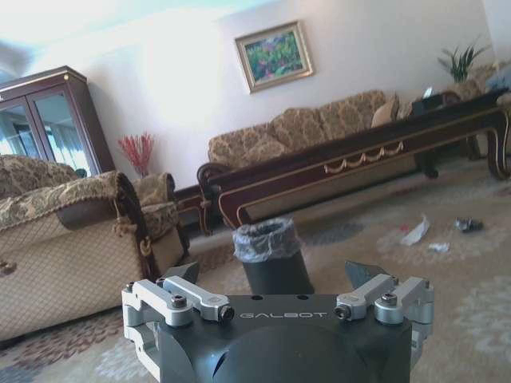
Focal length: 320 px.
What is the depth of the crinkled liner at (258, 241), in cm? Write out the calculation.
Actual size ≈ 21.2 cm
Edges: (235, 245), (295, 235)
Size in pixels = √((295 − 235)² + (245 − 235)²) = 61 px
Distance = focal length × actual size ÷ size in pixels = 320 × 21.2 ÷ 61 = 111.2 cm
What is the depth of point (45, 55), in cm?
363.3
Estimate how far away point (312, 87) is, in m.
3.77
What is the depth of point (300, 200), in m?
2.91
